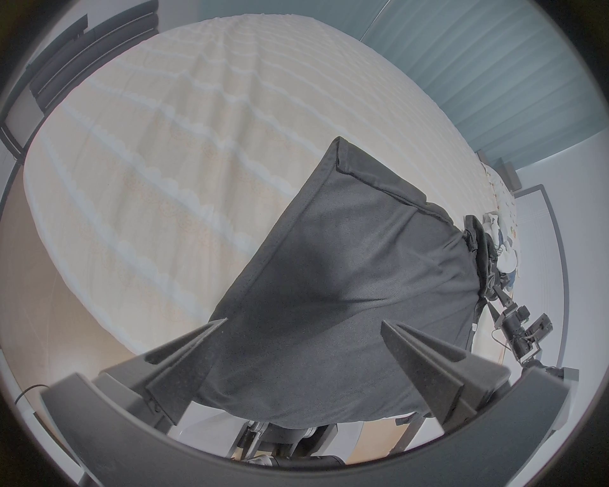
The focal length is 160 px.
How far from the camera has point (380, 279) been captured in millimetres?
190

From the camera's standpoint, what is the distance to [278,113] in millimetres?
190

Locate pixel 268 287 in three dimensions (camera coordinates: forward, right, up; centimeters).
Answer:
(14.3, -3.1, -4.0)

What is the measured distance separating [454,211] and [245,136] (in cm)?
47.2

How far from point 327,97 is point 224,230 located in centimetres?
29.5

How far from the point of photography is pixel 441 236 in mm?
265

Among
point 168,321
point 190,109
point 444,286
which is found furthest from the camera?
point 444,286

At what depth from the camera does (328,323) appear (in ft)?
0.510

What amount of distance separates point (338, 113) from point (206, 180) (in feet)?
0.794

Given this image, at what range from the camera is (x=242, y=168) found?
0.519ft

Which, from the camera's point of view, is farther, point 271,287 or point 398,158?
point 398,158

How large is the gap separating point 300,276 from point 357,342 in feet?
0.335

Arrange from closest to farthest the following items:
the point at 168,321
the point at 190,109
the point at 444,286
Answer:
the point at 168,321 → the point at 190,109 → the point at 444,286

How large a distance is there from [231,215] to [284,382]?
0.549ft

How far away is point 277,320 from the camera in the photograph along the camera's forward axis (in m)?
0.138

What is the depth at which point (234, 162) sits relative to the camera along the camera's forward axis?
156mm

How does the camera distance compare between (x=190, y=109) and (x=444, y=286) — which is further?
(x=444, y=286)

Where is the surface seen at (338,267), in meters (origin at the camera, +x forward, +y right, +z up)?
(0.172, 0.036, -0.026)

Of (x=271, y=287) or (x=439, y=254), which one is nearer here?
(x=271, y=287)

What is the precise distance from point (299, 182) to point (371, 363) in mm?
231

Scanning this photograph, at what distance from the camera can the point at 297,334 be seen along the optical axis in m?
0.142

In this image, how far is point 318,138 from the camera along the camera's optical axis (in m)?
0.205

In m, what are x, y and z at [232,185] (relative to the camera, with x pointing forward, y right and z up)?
(0.151, -0.071, 0.057)
